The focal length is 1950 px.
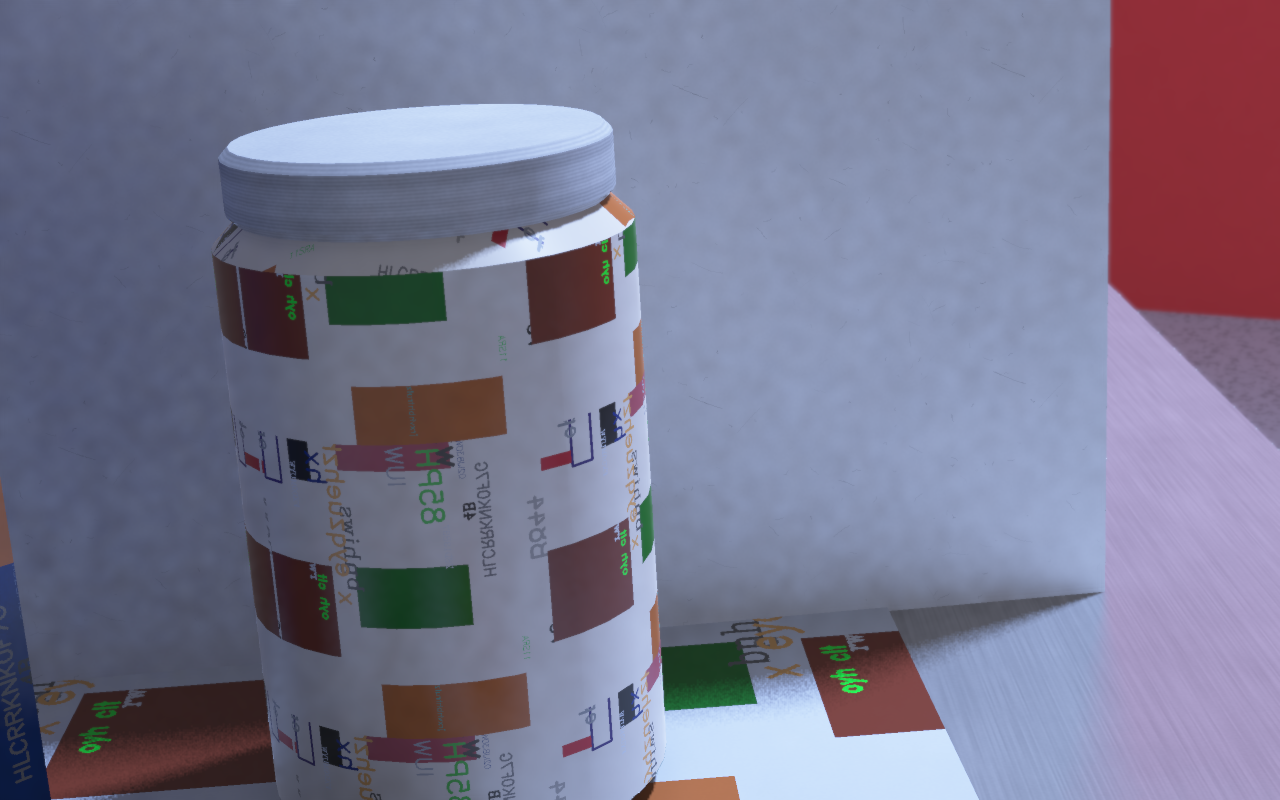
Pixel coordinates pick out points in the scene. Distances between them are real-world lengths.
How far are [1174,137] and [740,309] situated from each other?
9.691ft

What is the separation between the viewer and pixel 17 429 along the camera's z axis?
479 millimetres

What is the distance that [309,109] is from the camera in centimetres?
46.4

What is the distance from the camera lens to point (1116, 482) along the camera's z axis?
1.970 ft

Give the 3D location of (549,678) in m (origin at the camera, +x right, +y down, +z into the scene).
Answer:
(-0.018, 0.055, 0.385)

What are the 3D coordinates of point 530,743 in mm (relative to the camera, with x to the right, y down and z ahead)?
(-22, 68, 387)

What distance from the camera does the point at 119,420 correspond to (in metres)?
0.481

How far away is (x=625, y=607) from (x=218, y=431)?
0.453ft

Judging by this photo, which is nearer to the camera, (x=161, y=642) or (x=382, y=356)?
(x=382, y=356)

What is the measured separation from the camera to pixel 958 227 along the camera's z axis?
0.487 meters

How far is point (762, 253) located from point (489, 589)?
143 millimetres

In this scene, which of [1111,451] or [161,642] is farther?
[1111,451]

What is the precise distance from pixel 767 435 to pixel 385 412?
15.5cm

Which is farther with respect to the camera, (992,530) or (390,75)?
(992,530)

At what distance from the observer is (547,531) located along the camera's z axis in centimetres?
37.8

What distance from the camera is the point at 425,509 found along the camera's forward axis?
37.0 centimetres

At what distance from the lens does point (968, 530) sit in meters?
0.509

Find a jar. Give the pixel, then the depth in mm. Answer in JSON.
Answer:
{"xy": [444, 454], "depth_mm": 367}
